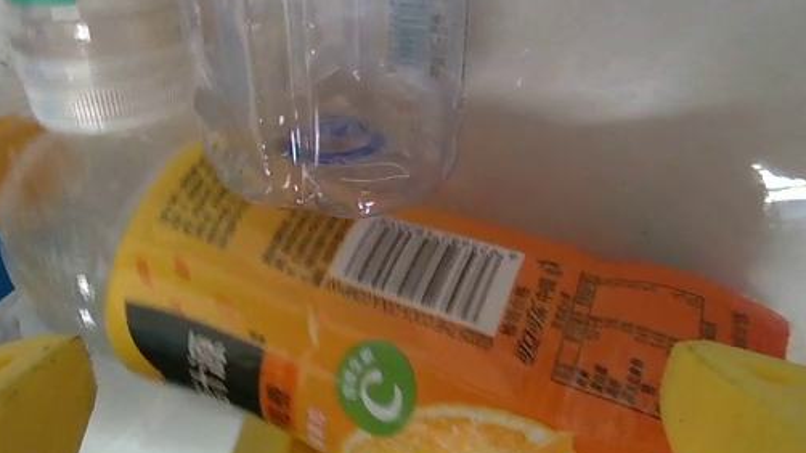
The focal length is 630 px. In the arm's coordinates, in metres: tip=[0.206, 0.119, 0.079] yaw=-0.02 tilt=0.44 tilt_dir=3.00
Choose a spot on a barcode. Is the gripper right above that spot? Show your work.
Barcode: at (443, 273)
Spot straight below the gripper: (421, 298)
Error right in the image ≈ 0.002 m
Error up in the image ≈ 0.002 m
Image right, in the arm's axes = (cos(yaw), sin(yaw)) = (cos(-0.02), sin(-0.02)) = (1.000, -0.020)
Image up, in the arm's axes = (-sin(yaw), cos(yaw)) = (0.020, 1.000)
Move = error right × image right + error up × image up = 0.002 × (1.000, -0.020) + 0.002 × (0.020, 1.000) = (0.002, 0.002) m
Goal = tip + move = (0.206, 0.119) + (0.002, 0.002) = (0.208, 0.121) m
Distance to move = √(0.002² + 0.002²) = 0.003 m
Lined up (within 0.02 m)? 0.003 < 0.02, so yes
